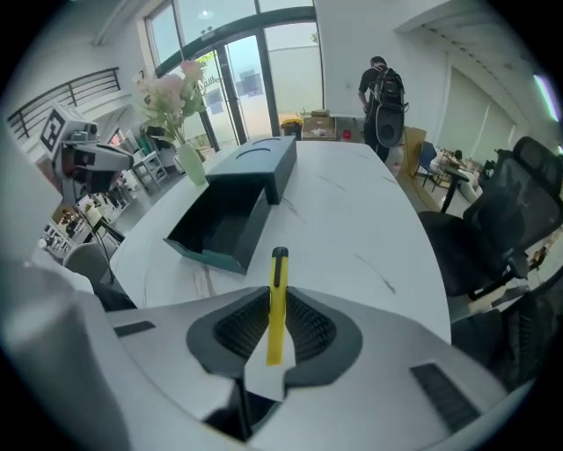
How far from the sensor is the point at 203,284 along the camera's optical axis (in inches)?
6.47

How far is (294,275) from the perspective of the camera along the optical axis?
0.16 m

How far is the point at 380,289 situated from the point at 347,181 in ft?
0.80

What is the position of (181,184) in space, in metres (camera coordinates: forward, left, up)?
(0.407, 0.352, 0.135)

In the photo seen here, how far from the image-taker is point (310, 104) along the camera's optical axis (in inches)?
78.87

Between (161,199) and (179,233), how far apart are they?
309 millimetres

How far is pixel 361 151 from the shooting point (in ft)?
1.33

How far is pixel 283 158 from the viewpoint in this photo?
25.2cm

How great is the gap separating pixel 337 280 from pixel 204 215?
249mm

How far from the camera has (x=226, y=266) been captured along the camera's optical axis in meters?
0.16

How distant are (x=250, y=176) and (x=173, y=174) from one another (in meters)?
3.89

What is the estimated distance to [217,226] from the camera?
0.24 meters

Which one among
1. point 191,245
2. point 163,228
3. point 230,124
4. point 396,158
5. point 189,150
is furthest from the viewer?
point 230,124

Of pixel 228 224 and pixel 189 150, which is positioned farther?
pixel 189 150

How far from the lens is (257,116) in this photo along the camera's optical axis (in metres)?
2.36

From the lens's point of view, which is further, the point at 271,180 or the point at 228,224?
the point at 228,224

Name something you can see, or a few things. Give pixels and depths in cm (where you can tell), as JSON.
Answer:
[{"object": "drawer", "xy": [216, 220], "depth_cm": 25.1}, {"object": "backpack", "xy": [383, 87]}]

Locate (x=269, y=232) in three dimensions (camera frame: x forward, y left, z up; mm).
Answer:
(216, 16, -17)
